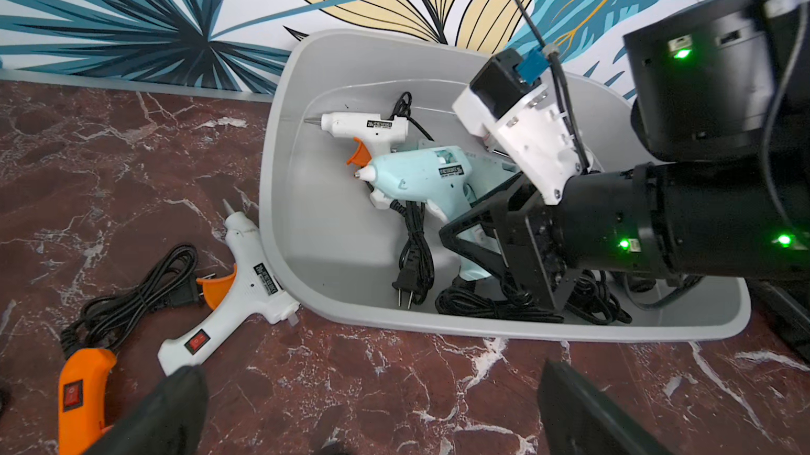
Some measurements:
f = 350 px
finger-to-storage box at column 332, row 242 gap (cm)	26.7
lateral correction for the white glue gun at column 245, row 294 (cm; count right as positive)	-10.6
forward gap from the jaw tips along the gripper's pointing direction to the white glue gun at column 245, row 294 (cm)	16.0
